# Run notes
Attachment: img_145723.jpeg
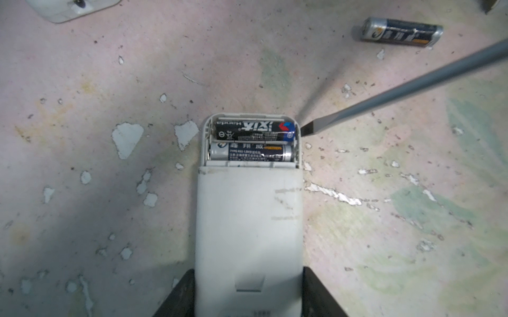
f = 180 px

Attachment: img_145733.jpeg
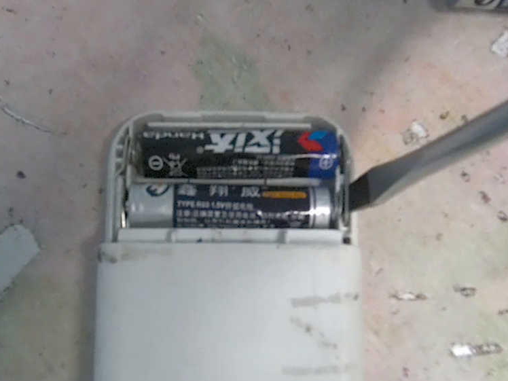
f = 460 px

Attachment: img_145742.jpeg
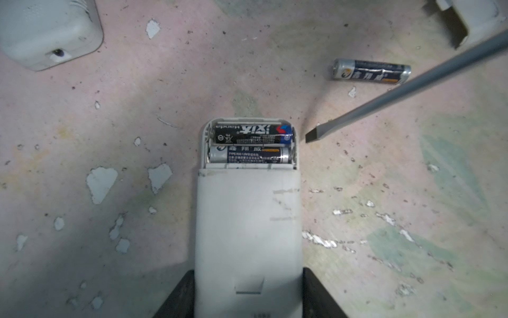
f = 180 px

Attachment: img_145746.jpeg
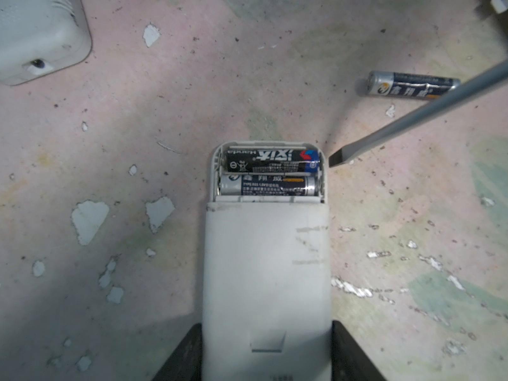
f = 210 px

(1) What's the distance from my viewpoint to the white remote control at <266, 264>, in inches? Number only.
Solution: 3.3
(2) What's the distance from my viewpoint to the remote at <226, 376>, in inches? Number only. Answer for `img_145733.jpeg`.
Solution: 3.2
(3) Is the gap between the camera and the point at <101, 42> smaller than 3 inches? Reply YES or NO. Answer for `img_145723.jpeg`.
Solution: NO.
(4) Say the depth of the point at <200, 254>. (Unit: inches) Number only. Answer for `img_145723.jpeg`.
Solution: 3.3
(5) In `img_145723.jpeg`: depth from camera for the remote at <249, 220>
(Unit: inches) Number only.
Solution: 3.4
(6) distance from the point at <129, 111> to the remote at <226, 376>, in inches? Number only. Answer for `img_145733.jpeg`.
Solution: 2.5
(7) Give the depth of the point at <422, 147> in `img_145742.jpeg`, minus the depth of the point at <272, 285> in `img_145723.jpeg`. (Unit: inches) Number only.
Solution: 0.9
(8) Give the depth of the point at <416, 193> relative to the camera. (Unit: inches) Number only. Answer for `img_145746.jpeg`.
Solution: 4.0
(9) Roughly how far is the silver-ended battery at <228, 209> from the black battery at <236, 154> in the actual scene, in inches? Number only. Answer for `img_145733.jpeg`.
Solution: 0.4
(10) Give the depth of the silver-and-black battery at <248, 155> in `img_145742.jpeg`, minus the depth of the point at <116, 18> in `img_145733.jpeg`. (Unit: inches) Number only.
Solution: -1.0
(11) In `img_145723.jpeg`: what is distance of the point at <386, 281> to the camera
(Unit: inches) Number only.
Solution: 3.9
